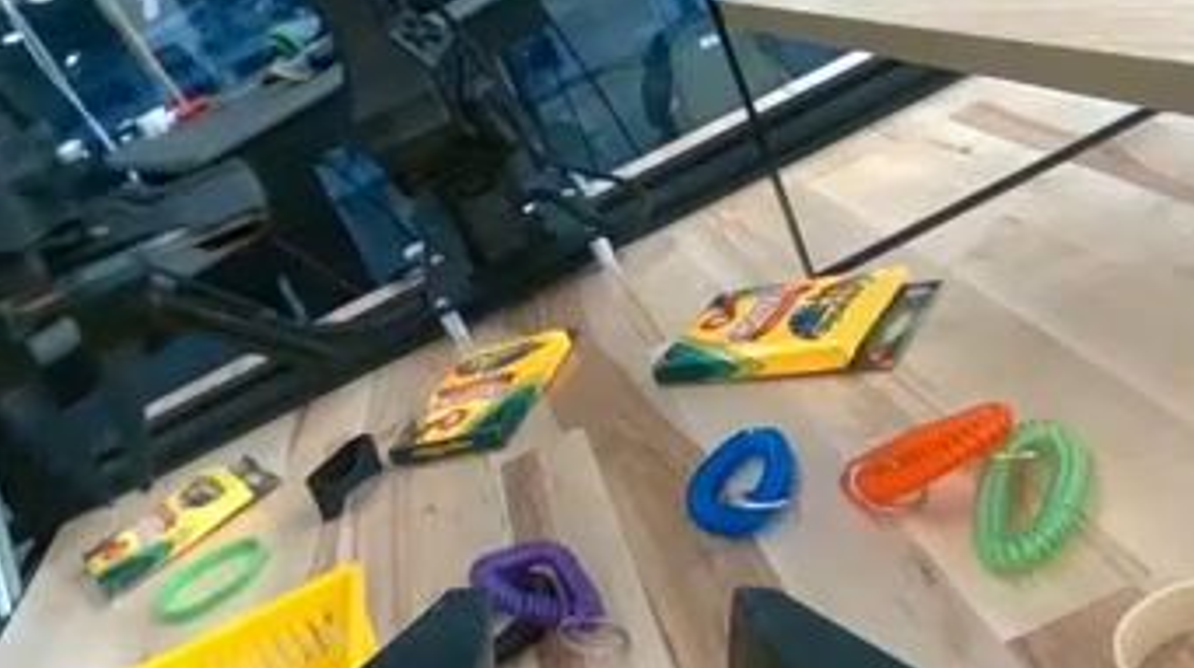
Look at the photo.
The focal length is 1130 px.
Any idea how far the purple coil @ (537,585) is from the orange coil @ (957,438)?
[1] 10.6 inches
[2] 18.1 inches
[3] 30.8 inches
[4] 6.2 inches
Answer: 4
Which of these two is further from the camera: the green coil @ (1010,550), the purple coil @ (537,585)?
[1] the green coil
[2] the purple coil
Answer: 2
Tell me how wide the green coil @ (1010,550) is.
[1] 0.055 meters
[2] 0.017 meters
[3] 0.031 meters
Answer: 3
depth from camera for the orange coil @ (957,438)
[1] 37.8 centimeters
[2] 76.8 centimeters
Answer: 1
